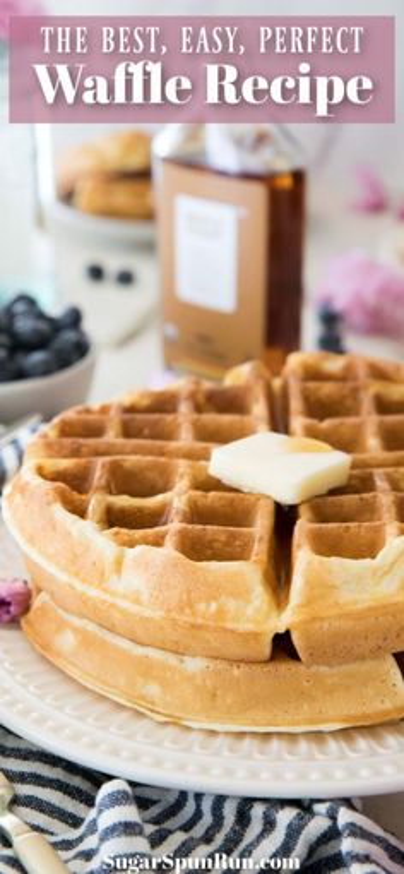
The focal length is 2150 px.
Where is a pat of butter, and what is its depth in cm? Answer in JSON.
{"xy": [281, 466], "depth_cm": 67.6}
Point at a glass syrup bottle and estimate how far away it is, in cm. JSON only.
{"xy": [230, 244], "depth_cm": 88.1}
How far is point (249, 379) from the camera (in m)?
0.750
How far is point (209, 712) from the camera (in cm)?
63.8
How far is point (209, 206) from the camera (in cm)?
87.8
